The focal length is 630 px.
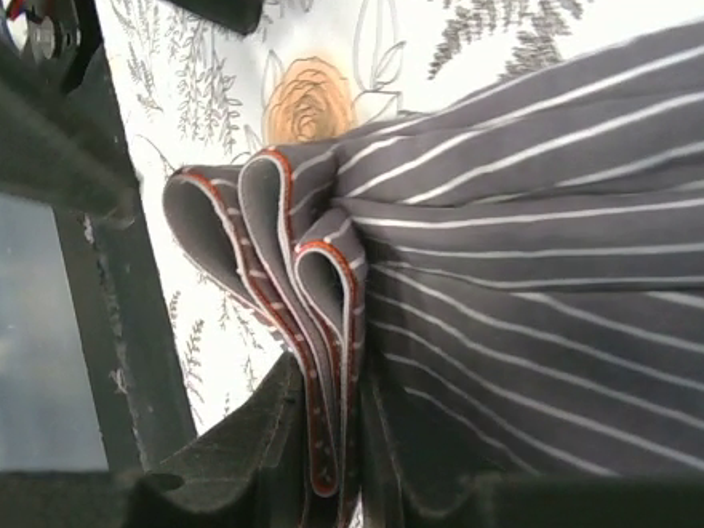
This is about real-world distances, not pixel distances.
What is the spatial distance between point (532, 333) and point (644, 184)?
3.2 centimetres

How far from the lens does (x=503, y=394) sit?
118 millimetres

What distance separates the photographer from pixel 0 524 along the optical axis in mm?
32

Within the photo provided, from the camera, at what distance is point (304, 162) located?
13.4 centimetres

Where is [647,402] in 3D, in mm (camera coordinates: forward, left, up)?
(100, -47, -22)

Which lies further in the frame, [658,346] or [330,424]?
[330,424]

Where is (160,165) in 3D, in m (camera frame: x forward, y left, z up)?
(0.241, 0.074, 0.038)

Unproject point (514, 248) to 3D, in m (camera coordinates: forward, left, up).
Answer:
(0.111, -0.029, 0.003)

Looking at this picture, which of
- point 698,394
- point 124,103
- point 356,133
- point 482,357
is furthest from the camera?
point 124,103

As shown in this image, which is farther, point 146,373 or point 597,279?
point 146,373

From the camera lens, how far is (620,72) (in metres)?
0.098

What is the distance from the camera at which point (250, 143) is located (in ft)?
0.633

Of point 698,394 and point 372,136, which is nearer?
point 698,394

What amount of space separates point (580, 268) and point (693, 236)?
18mm

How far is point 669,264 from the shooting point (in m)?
0.094

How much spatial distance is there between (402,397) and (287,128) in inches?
3.76

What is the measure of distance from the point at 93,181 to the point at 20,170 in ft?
0.045

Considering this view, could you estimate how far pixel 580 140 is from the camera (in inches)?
4.03

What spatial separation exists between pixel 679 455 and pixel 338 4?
12.3cm

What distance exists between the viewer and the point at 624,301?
10.1 cm

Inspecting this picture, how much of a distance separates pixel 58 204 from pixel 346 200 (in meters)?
0.058

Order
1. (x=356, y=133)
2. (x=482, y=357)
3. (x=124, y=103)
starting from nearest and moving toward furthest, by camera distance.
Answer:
(x=482, y=357) < (x=356, y=133) < (x=124, y=103)

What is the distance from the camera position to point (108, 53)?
10.58 inches
